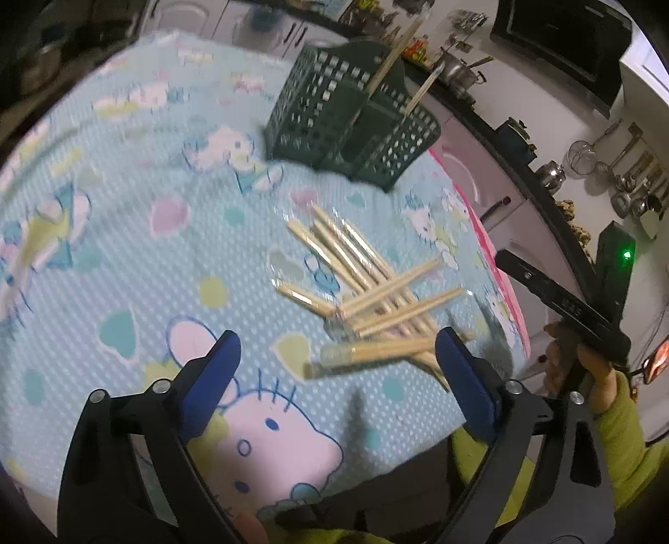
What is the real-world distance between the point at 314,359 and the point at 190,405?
0.096 meters

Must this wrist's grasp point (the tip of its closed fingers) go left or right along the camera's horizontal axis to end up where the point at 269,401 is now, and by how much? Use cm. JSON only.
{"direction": "left", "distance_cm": 3.5}

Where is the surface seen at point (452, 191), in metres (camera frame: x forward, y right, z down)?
(0.488, 0.250, -0.160)

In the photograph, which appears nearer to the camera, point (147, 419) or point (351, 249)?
point (147, 419)

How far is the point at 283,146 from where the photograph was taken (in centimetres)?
23.6

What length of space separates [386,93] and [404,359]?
30.2 cm

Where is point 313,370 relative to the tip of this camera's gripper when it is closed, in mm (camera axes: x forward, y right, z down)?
(18, -13, 29)

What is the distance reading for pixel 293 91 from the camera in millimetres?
200

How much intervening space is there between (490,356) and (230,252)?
302 millimetres

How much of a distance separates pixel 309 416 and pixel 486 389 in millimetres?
102

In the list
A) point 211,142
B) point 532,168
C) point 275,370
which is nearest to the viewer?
point 275,370

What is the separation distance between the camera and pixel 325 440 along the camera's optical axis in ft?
0.415

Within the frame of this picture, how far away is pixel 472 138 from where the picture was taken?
618mm

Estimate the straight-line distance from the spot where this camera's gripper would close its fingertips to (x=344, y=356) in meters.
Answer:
0.017

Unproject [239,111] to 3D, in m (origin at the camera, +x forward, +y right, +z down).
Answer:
(0.264, -0.118, -0.194)

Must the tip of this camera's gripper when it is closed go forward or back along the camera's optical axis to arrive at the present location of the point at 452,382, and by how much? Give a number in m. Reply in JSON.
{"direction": "back", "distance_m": 0.042}

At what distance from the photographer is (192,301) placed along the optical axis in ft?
0.432

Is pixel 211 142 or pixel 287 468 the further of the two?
pixel 211 142

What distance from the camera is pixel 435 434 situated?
0.163m

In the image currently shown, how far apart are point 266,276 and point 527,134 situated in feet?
4.128

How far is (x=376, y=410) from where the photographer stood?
154mm

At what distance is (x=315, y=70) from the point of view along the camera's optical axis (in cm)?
17.0

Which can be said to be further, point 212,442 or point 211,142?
point 211,142

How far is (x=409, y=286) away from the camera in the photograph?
0.792ft

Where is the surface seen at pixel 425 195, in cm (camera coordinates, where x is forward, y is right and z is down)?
(39.6, 15.0, -11.7)

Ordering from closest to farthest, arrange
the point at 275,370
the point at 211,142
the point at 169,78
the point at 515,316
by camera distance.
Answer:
1. the point at 275,370
2. the point at 211,142
3. the point at 169,78
4. the point at 515,316

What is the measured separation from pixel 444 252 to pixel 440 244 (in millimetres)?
14
